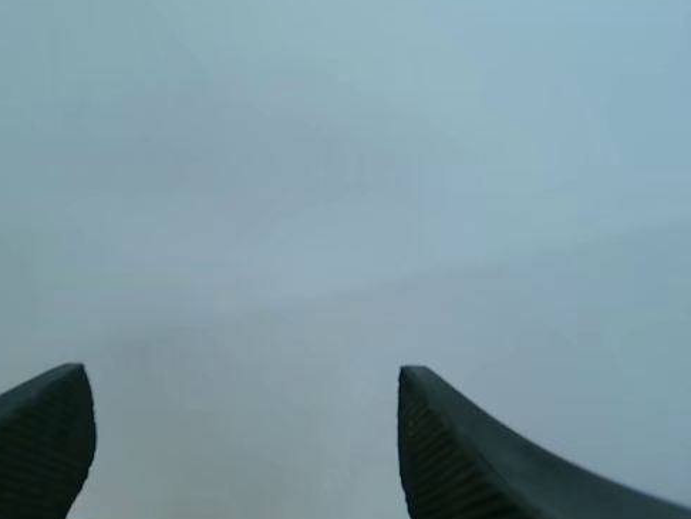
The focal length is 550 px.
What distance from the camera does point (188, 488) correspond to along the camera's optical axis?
16.57 inches

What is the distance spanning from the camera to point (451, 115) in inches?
8.98

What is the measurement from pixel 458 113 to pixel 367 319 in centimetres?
12.1

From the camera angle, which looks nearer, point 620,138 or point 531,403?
point 620,138

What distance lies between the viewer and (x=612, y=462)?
0.345 m

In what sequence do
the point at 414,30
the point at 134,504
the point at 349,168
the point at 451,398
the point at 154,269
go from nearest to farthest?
the point at 451,398
the point at 414,30
the point at 349,168
the point at 154,269
the point at 134,504

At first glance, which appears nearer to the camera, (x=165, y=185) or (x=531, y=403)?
(x=165, y=185)

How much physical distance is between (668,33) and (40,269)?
1.049ft

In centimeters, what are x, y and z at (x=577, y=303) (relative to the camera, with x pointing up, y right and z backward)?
(-2.1, 11.3, -27.7)

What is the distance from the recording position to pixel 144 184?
262mm

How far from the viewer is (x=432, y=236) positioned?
263mm

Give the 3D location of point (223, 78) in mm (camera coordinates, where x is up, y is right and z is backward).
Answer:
(77, -51, -227)

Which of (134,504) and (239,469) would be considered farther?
(134,504)

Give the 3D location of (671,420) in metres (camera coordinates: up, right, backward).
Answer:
(-0.088, 0.180, -0.318)

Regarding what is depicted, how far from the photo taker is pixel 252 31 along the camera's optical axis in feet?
0.706

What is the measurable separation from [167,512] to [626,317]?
373 millimetres

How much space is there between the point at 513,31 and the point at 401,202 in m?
0.085

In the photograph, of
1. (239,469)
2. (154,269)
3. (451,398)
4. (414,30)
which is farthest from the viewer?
(239,469)

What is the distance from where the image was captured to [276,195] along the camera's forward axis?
10.18 inches

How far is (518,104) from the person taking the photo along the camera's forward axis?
22.3 centimetres

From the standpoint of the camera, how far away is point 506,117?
226 mm

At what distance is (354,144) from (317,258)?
6.5cm
